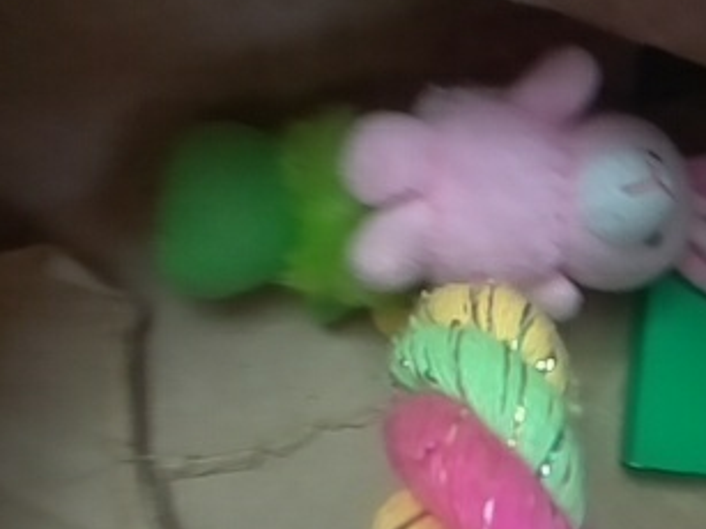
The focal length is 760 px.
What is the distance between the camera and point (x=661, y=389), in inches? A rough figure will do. 7
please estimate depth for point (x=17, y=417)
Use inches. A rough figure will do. 7
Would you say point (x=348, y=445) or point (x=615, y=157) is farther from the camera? point (x=348, y=445)
